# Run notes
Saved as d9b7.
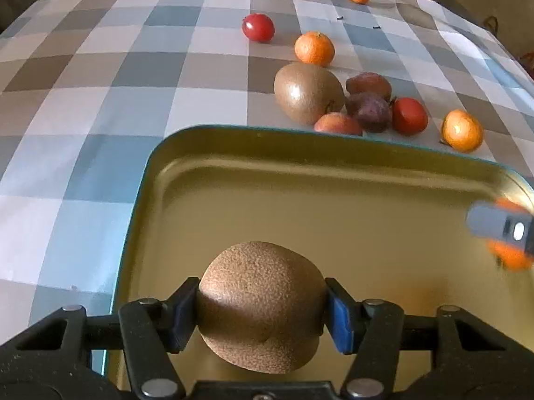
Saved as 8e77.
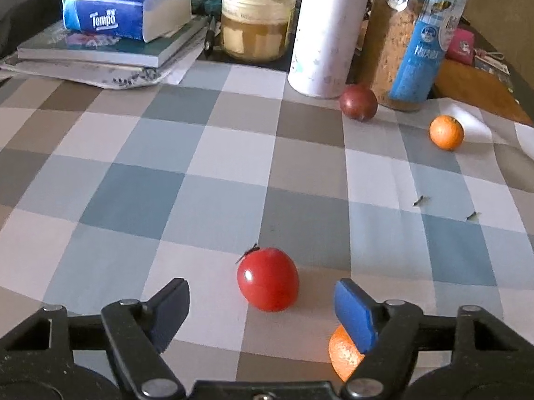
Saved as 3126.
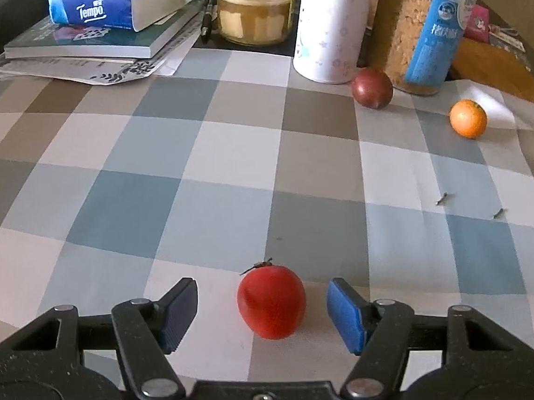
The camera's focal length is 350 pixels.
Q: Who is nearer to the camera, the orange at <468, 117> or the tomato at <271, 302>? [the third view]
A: The tomato.
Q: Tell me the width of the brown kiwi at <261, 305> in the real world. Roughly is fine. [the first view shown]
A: Approximately 2 inches.
